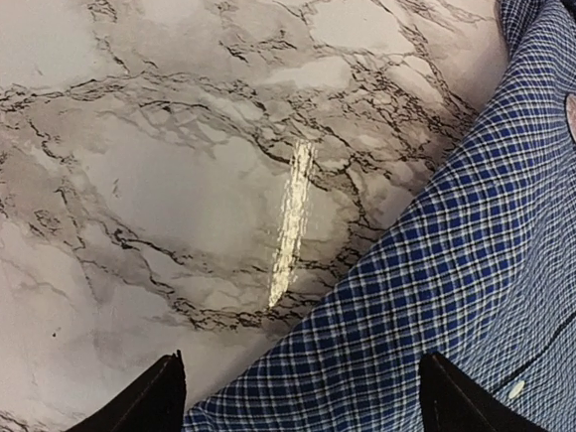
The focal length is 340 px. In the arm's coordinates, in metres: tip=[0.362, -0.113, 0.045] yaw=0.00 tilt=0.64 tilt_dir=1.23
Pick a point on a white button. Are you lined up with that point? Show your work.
White button: at (517, 387)
Spot straight below the gripper: (291, 360)
Error right in the image ≈ 0.137 m
Error up in the image ≈ -0.049 m
Image right, in the arm's axes = (cos(yaw), sin(yaw)) = (cos(0.00), sin(0.00)) = (1.000, 0.000)
Image up, in the arm's axes = (-sin(yaw), cos(yaw)) = (0.000, 1.000)
Move = error right × image right + error up × image up = 0.137 × (1.000, 0.000) + (-0.049) × (0.000, 1.000) = (0.137, -0.049) m
Goal = tip + move = (0.362, -0.113) + (0.137, -0.049) = (0.499, -0.162) m
Distance to move = √(0.137² + (-0.049)²) = 0.145 m
Lined up (within 0.02 m)? 0.145 ≥ 0.02, so no
